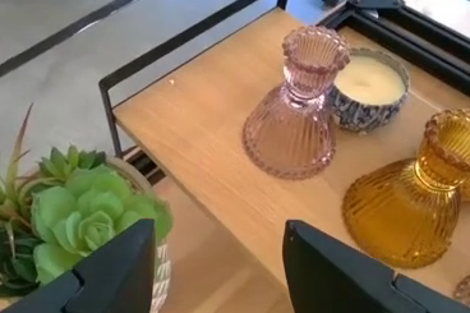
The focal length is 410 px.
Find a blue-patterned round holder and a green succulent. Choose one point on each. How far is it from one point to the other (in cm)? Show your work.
Blue-patterned round holder: pixel (359, 116), depth: about 29.9 cm
Green succulent: pixel (83, 210), depth: about 27.6 cm
Difference in the image plane: about 20.5 cm
Depth difference = 29.9 - 27.6 = 2.3 cm
Total distance = sqrt(difference in the image plane^2 + depth difference^2) = sqrt(20.5^2 + 2.3^2) = 20.6 cm
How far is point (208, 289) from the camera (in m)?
0.405
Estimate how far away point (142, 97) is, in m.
0.341
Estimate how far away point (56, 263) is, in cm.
25.5
